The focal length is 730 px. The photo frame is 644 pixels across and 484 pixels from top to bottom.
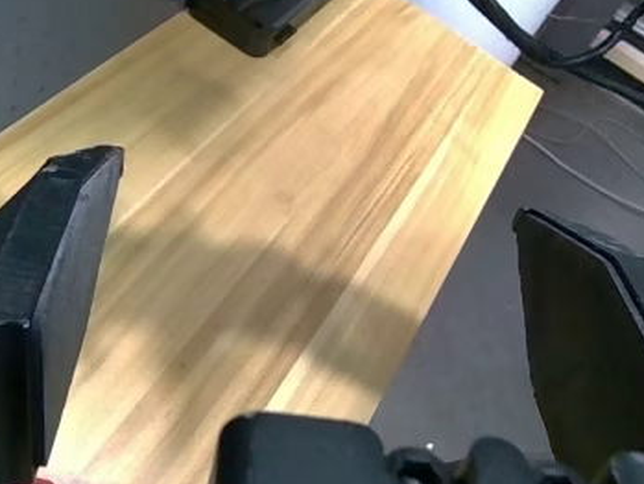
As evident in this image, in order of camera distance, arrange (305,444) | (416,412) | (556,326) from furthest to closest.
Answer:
(416,412), (556,326), (305,444)

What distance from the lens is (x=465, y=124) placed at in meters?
0.627

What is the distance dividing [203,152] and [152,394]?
184mm

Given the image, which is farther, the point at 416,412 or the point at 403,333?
the point at 416,412

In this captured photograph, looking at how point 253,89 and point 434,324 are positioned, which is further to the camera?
point 434,324

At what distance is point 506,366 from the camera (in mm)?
1257

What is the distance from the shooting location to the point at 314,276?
1.585 feet

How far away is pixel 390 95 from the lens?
2.028 ft

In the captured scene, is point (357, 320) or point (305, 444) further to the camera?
point (357, 320)

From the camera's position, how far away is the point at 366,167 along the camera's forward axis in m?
0.559

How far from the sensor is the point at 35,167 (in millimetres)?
455

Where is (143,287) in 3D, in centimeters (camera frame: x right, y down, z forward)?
(-10.8, 2.6, 43.5)

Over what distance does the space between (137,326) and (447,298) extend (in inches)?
36.95

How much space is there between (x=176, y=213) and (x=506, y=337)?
0.932 metres

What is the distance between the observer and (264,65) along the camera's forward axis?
585 mm

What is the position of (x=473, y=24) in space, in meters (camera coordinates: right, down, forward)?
(0.218, -0.316, 1.050)

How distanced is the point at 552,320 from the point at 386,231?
0.412m

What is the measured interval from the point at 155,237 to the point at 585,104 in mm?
1735

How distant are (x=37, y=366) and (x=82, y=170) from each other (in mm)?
33

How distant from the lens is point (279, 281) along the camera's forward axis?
47.1 centimetres

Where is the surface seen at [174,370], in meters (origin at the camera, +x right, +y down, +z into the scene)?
(-0.083, 0.071, 0.412)

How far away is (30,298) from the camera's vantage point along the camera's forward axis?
0.081 metres

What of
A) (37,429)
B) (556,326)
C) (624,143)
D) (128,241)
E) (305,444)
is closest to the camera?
(305,444)
